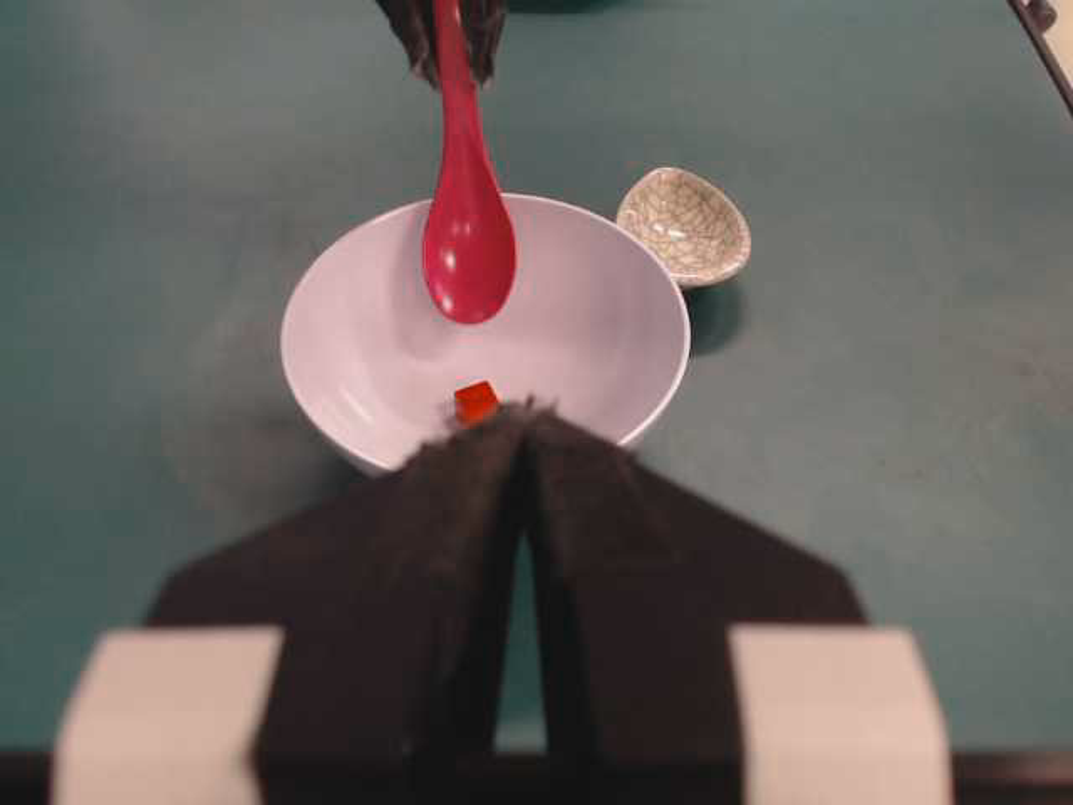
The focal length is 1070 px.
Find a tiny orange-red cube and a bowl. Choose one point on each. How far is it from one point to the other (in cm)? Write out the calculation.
Tiny orange-red cube: pixel (475, 401), depth ≈ 38.2 cm
Bowl: pixel (587, 339), depth ≈ 39.6 cm
Gap across the image ≈ 4.7 cm
Depth gap = 39.6 - 38.2 = 1.4 cm
Distance = sqrt(gap across the image^2 + depth gap^2) = sqrt(4.7^2 + 1.4^2) = 4.9 cm
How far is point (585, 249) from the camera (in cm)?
39.3
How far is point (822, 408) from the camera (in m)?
0.401
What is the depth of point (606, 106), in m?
0.528
